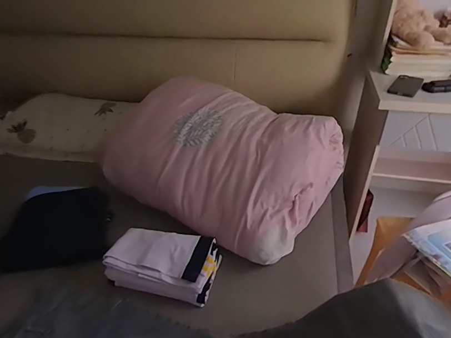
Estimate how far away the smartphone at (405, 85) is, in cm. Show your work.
Edge pixels: (387, 91), (423, 79)
Real span parallel to the image plane ≈ 12.6 cm
Span in the image = sqrt((423 - 387)^2 + (91 - 79)^2) = 38 px
Focal length ≈ 320 px
Depth = focal length * real span / span in the image = 320 * 12.6 / 38 = 106.1 cm
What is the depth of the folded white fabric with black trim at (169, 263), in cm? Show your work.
Edge pixels: (110, 248), (216, 275)
Real span parallel to the image plane ≈ 26.7 cm
Span in the image = sqrt((216 - 110)^2 + (275 - 248)^2) = 109 px
Depth = focal length * real span / span in the image = 320 * 26.7 / 109 = 78.4 cm
